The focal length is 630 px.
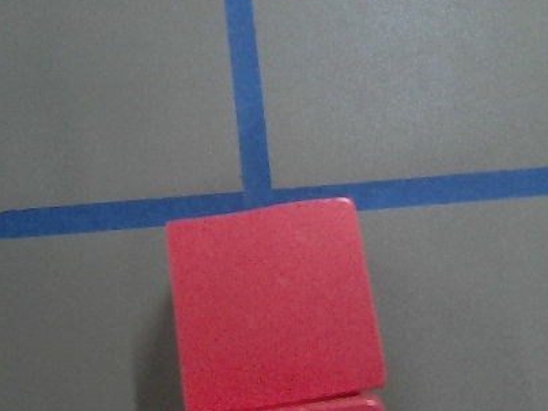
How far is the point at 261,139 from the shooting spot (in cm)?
22.2

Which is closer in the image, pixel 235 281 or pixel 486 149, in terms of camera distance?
pixel 235 281

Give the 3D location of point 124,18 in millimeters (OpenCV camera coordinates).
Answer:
(-55, -69, 233)

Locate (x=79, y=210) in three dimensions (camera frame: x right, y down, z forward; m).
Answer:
(-0.067, 0.002, 0.214)

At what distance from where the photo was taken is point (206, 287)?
15.9 centimetres

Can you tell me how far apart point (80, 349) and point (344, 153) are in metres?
0.112

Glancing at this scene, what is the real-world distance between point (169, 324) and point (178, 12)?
0.114m

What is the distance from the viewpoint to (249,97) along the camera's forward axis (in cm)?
22.6

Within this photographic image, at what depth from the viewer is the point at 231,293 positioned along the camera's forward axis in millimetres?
158

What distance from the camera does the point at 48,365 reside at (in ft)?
0.660

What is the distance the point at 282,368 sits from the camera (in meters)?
0.154

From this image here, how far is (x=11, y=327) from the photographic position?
0.669 feet

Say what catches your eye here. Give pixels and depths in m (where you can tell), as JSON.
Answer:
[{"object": "free block", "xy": [272, 310], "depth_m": 0.158}, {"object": "crossing", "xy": [250, 200]}]

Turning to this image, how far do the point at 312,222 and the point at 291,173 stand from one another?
0.190 feet

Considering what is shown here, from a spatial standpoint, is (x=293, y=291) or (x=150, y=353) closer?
(x=293, y=291)

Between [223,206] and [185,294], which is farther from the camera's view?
[223,206]

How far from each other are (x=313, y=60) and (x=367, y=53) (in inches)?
0.77

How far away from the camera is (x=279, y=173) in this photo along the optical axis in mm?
219
